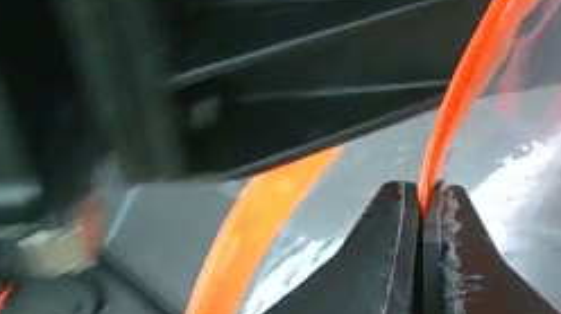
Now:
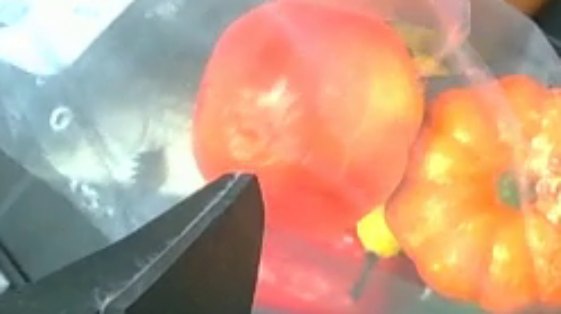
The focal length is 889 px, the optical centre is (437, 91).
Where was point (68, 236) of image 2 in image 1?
hidden
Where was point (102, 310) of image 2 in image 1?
on the gripper
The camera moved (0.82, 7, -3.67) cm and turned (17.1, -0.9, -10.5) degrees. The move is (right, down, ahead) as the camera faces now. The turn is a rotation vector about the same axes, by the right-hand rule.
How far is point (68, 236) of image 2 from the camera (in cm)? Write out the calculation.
Same point in image 1: hidden, so can't triangulate
Estimated depth ≈ 54.5 cm
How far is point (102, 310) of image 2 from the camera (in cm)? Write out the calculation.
Same point in image 1: it moves with the camera, so can't triangulate
Estimated depth ≈ 8.4 cm
